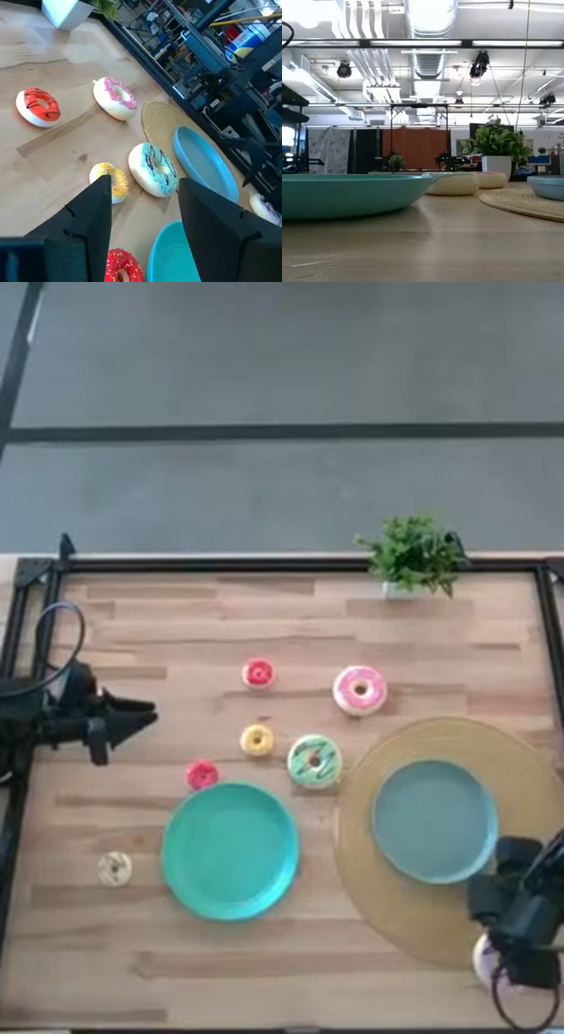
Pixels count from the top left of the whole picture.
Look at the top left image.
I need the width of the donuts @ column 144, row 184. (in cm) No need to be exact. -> 8
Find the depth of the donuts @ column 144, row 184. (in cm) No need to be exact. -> 33
